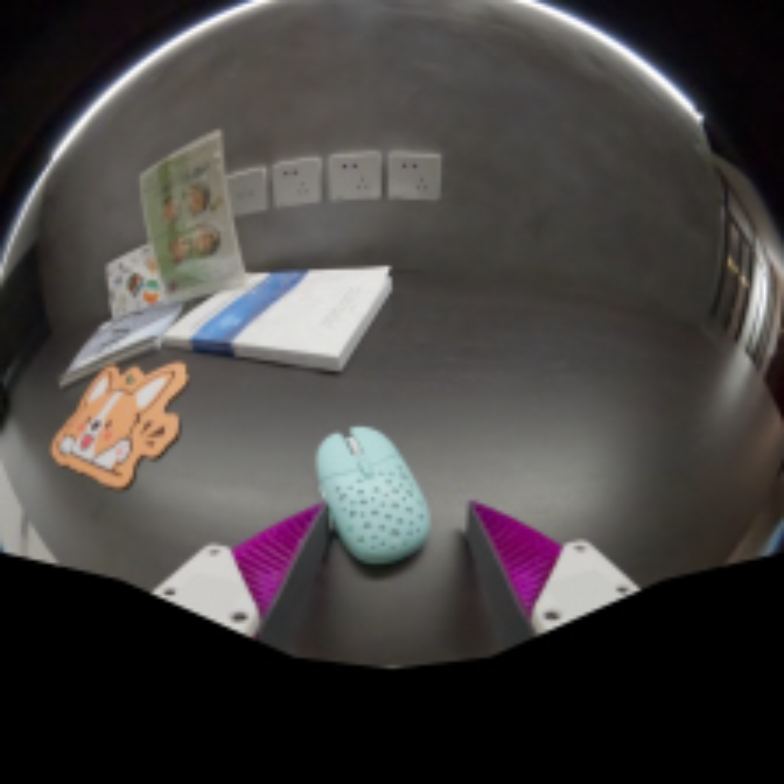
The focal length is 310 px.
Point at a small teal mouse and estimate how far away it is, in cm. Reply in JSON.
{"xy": [379, 509], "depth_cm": 15.6}
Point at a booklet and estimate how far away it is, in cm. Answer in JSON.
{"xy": [316, 320], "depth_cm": 35.8}
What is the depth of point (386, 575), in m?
0.16
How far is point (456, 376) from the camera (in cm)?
31.2
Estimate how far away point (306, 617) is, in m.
0.14
